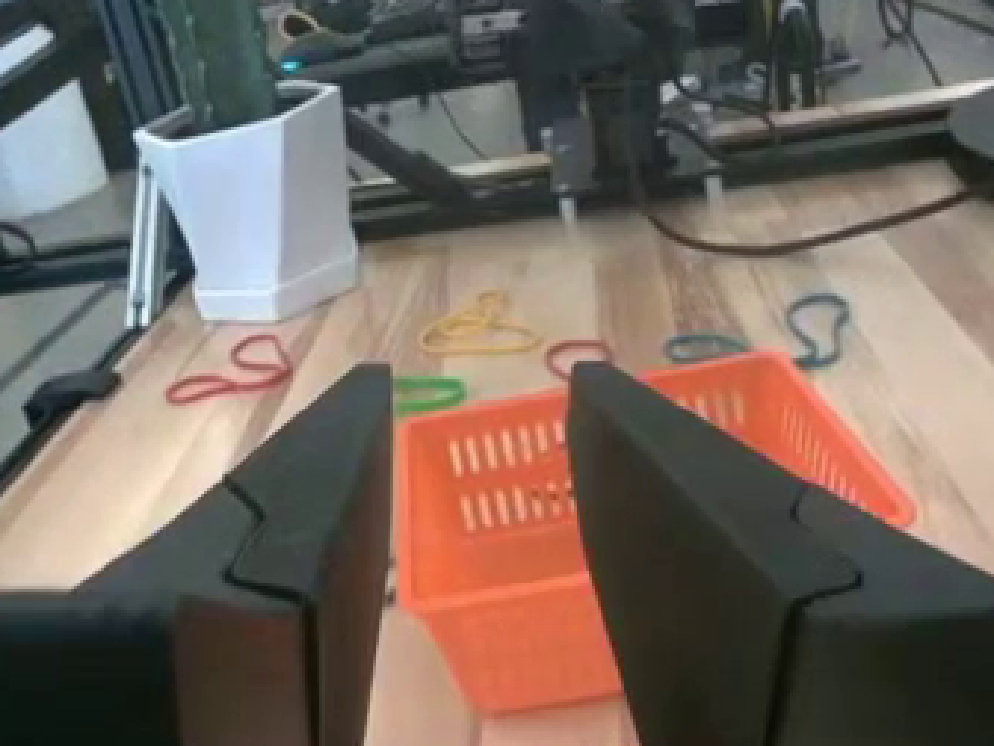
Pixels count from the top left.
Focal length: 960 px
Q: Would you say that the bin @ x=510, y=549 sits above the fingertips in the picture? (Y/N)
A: N
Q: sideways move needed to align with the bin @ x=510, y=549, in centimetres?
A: 3.6 cm to the right
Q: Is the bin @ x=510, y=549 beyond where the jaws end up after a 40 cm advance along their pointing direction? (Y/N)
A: N
